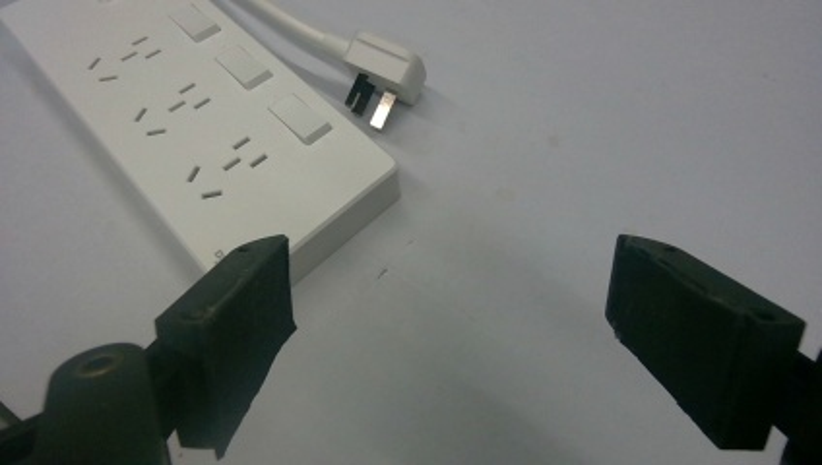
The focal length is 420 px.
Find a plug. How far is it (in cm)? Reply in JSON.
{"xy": [388, 68], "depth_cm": 19.2}
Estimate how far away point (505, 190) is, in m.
0.20
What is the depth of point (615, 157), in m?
0.21
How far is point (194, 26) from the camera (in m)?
0.21
